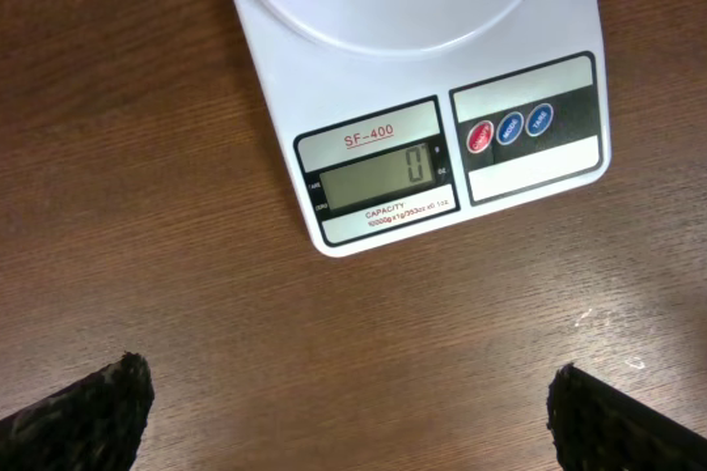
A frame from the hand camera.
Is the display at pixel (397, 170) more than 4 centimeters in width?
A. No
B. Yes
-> A. No
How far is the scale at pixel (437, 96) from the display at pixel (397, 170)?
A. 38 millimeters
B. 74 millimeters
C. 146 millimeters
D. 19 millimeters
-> A. 38 millimeters
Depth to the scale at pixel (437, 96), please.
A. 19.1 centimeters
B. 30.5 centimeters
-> A. 19.1 centimeters
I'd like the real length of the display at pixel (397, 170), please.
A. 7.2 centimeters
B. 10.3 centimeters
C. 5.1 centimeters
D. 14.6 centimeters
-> C. 5.1 centimeters
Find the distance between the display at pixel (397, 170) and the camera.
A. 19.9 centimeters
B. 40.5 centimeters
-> A. 19.9 centimeters
